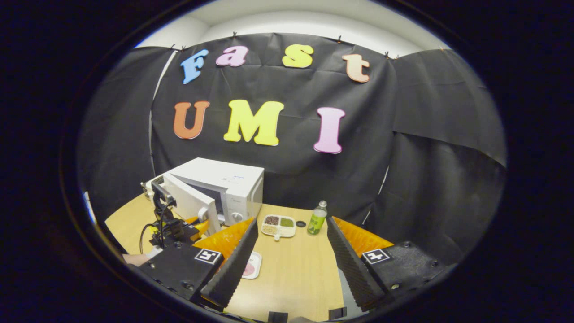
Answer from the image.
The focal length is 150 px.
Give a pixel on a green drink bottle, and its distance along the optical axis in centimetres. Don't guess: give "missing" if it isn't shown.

x=316, y=218, 55.8 cm

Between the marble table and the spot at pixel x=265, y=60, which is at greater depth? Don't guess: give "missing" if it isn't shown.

missing

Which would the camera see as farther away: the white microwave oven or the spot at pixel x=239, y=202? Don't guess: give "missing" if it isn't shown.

The white microwave oven.

